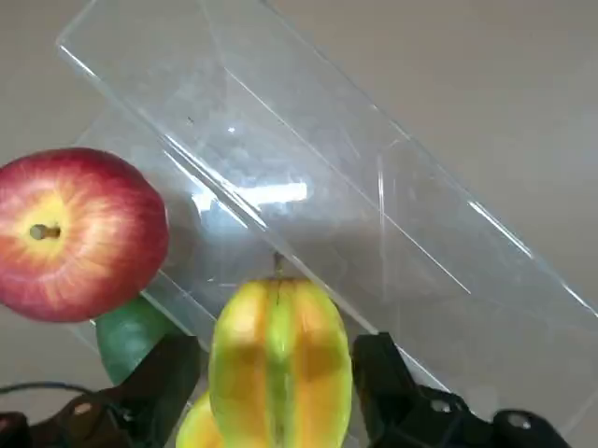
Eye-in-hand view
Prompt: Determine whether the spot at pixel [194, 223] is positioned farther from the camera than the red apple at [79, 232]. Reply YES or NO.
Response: YES

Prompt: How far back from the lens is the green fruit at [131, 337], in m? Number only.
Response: 0.222

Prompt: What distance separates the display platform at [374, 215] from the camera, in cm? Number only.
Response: 30.8

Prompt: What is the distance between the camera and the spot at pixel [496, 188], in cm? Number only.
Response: 31.2

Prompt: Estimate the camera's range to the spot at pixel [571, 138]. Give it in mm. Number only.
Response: 314

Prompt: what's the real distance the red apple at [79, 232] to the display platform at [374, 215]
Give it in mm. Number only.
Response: 223

